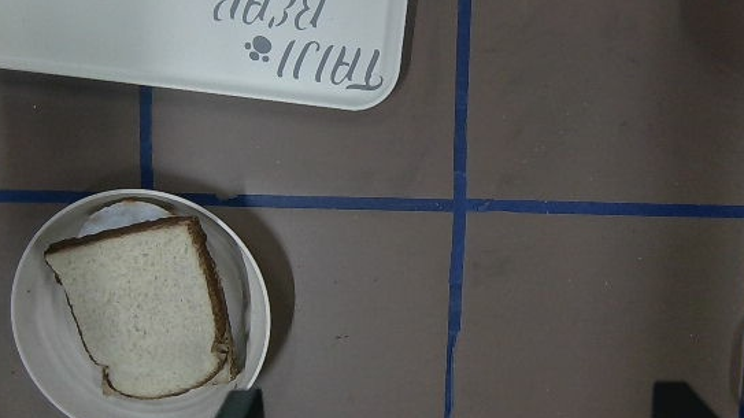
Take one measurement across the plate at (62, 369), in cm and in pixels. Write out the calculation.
Physical size ≈ 19.8 cm
Edge pixels: (11, 315), (269, 315)
Apparent size = 269 − 11 = 258 px
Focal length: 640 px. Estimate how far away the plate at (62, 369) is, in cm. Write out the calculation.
Depth = focal length × physical size ÷ apparent size = 640 × 19.8 ÷ 258 = 49.1 cm
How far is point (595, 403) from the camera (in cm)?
51.4
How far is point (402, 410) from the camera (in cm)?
51.8
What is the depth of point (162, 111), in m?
0.495
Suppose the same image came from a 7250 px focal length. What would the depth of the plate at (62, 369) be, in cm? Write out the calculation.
Depth = focal length × physical size ÷ apparent size = 7250 × 19.8 ÷ 258 = 556.4 cm
